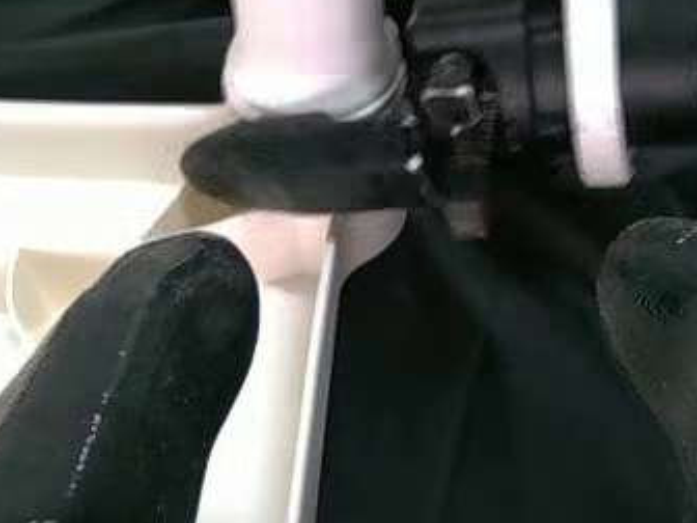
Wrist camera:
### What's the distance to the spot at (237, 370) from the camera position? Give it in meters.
0.095

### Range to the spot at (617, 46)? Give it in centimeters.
18.3

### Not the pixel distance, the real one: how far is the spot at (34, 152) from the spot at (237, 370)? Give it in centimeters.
18.3

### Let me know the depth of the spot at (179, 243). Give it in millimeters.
98

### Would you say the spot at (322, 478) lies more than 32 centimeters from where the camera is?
No

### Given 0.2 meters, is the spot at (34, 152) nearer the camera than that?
No

